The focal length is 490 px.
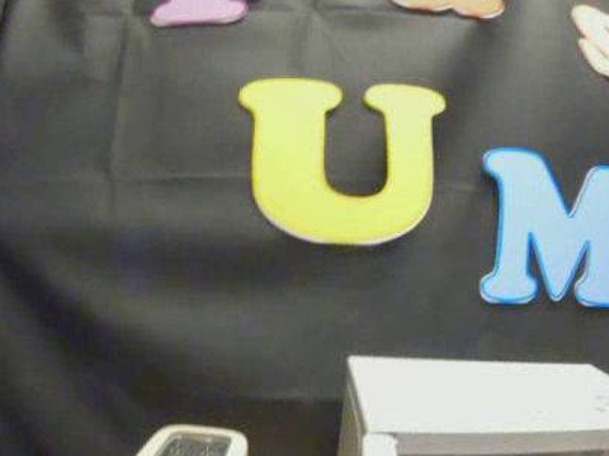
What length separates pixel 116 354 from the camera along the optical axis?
0.73 meters

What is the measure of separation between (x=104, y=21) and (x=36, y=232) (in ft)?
1.63

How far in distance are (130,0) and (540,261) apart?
0.97 m

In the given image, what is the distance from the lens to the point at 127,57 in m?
0.82

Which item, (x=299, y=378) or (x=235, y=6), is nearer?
(x=299, y=378)

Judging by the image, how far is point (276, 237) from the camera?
2.560ft

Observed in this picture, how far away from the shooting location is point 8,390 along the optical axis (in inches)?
27.92

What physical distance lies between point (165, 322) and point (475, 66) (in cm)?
79.8

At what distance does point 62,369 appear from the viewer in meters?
0.73

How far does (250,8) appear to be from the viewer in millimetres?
863

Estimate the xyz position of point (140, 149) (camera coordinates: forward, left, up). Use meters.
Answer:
(0.788, 0.271, 0.162)

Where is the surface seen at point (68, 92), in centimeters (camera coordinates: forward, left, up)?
(78.6, 41.1, 30.7)

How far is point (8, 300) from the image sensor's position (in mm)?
730

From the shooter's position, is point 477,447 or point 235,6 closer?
point 477,447

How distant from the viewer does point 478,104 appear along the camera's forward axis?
867 mm

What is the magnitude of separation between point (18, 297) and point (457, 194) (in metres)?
0.81

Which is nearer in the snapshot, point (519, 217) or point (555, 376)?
point (555, 376)

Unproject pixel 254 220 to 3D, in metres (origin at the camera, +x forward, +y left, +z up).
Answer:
(0.779, 0.080, 0.015)

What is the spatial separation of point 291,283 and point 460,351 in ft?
1.12

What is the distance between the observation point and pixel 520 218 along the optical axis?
2.788 feet

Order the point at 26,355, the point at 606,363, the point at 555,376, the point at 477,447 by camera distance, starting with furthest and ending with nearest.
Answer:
the point at 606,363
the point at 26,355
the point at 555,376
the point at 477,447

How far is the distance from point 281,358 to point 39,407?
45.5 cm

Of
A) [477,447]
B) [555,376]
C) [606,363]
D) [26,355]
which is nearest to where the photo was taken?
[477,447]
